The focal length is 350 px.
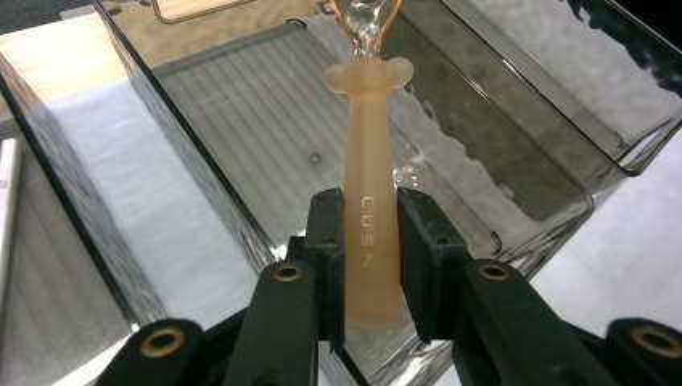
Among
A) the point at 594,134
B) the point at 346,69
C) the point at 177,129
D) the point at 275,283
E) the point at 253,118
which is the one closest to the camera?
the point at 275,283

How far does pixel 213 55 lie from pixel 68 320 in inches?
7.90

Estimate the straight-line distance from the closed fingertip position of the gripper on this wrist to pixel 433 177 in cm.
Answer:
15.8

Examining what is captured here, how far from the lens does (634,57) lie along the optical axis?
11.18 inches

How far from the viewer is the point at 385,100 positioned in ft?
0.297

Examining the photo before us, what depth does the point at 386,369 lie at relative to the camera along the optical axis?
0.635ft

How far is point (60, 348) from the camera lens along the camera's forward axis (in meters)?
0.169

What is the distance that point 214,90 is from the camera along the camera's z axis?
256 millimetres

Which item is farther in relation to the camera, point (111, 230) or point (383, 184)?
point (111, 230)

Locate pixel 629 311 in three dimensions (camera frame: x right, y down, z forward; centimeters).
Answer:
(20.3, 8.3, 24.4)

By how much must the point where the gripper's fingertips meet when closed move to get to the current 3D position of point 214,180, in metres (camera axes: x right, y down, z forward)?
(-0.068, -0.013, 0.047)

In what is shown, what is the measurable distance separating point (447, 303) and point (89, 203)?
7.14 inches

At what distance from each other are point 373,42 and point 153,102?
0.156 m

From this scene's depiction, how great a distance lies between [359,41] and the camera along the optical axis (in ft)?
0.308

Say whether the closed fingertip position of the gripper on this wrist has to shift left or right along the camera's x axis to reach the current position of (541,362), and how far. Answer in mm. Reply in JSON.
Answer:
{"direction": "right", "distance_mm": 17}

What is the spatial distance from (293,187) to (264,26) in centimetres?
15.3

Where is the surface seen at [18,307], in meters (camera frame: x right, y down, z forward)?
(-0.161, 0.057, 0.173)

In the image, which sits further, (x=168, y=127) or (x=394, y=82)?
(x=168, y=127)

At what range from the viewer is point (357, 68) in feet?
0.286

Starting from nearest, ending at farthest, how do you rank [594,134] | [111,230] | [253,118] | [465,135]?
1. [111,230]
2. [465,135]
3. [253,118]
4. [594,134]

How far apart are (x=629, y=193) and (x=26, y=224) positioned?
1.419 ft

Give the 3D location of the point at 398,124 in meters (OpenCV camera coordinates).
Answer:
(0.045, -0.054, 0.274)

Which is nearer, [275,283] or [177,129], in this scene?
[275,283]

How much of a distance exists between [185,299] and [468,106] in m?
0.200

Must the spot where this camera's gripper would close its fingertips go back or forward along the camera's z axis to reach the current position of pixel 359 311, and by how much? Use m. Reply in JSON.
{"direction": "back", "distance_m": 0.031}

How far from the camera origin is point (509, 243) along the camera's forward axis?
24.1cm

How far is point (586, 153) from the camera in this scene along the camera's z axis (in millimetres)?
205
